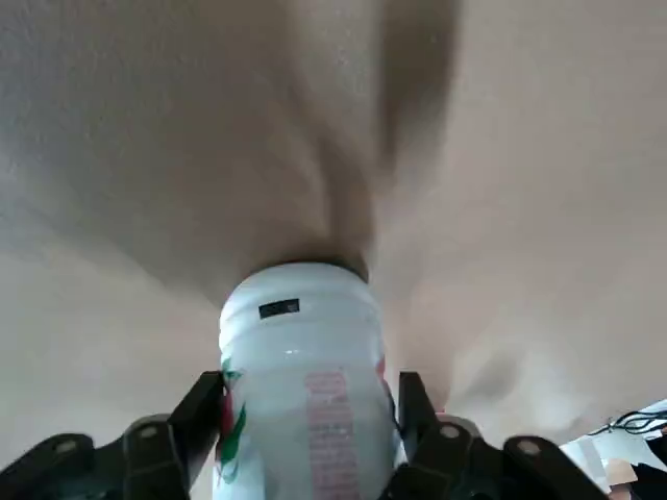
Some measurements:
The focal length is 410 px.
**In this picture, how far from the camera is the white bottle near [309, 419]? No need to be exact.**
5 inches.

